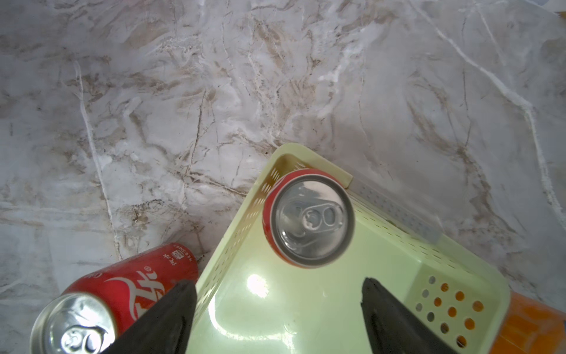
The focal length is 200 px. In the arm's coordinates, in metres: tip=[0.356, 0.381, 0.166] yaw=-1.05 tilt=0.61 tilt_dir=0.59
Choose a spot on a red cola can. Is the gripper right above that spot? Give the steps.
Red cola can: pixel (309, 221)
Going straight down, the gripper lands at: (285, 240)
Error right in the picture ≈ 0.017 m
Error up in the picture ≈ 0.027 m
Picture right, in the arm's axes = (cos(yaw), sin(yaw)) = (cos(-1.05), sin(-1.05)) = (0.498, -0.867)
Picture up, in the arm's axes = (-sin(yaw), cos(yaw)) = (0.867, 0.498)
Move = error right * picture right + error up * picture up = 0.017 * (0.498, -0.867) + 0.027 * (0.867, 0.498) = (0.032, -0.001) m
Goal = tip + move = (0.356, 0.381) + (0.032, -0.001) = (0.388, 0.380) m
Distance to move = sqrt(0.032^2 + (-0.001)^2) = 0.032 m
Lined up (within 0.02 m)? 0.032 >= 0.02, so no
